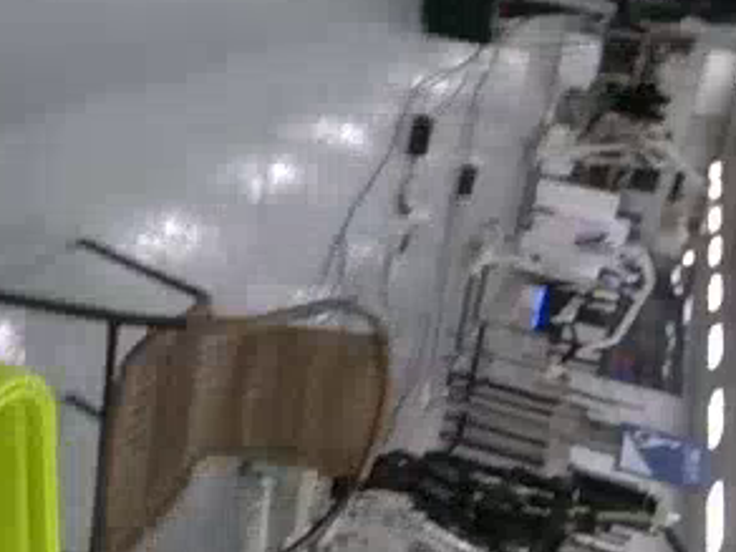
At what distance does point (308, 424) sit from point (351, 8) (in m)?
1.890

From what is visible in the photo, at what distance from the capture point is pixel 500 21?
4.413m

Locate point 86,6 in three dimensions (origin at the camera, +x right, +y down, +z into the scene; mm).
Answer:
(-552, -528, 1926)

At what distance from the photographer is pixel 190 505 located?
3136mm

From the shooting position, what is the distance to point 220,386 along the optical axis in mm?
1937

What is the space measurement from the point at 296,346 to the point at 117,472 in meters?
0.458

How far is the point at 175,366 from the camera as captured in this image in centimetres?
178.0

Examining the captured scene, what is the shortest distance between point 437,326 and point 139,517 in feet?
16.696

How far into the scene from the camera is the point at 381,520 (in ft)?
13.430

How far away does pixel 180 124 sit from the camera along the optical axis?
7.995ft

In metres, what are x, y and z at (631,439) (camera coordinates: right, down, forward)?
(1.845, 1.161, 7.056)

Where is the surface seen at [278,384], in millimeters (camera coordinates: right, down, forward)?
(-180, 217, 1964)

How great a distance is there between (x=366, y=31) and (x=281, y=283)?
98.8cm

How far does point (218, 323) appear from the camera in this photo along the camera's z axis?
1875 mm

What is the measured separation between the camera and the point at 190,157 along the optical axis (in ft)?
8.288

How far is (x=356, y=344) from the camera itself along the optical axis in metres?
1.954
